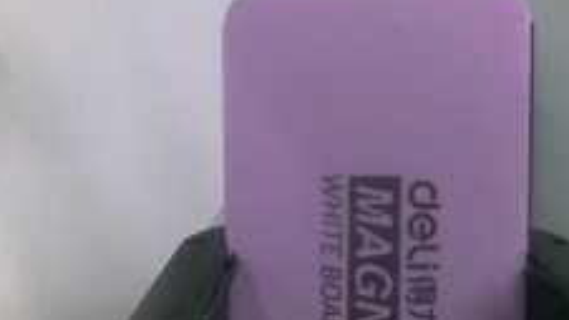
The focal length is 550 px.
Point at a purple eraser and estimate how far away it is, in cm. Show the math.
Location: (378, 64)
Edge pixels: (237, 255), (522, 255)
Size in pixels = 522 − 237 = 285 px
Physical size ≈ 4.2 cm
Distance from the camera = focal length × physical size ÷ size in pixels = 550 × 4.2 ÷ 285 = 8.1 cm
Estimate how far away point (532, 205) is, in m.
0.099
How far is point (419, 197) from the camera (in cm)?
7.9
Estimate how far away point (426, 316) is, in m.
0.079
